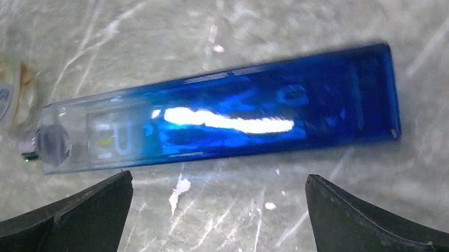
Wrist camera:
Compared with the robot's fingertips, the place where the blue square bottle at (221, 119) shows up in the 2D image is higher.
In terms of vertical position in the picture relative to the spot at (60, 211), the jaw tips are further up.
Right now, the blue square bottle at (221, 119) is 6.5cm from the gripper tips.
